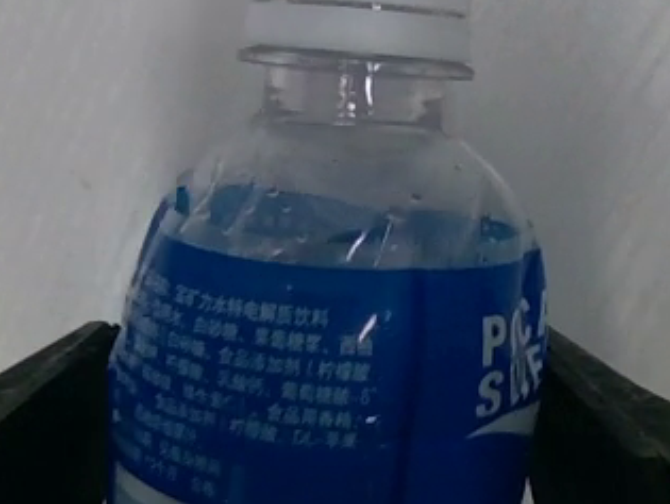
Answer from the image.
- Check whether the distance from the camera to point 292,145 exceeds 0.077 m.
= yes
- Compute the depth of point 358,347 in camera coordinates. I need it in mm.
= 99
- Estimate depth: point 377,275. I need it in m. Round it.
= 0.10
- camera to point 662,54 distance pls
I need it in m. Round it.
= 0.14
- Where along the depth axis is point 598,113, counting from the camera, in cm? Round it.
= 14
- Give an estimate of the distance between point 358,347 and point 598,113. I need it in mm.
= 71
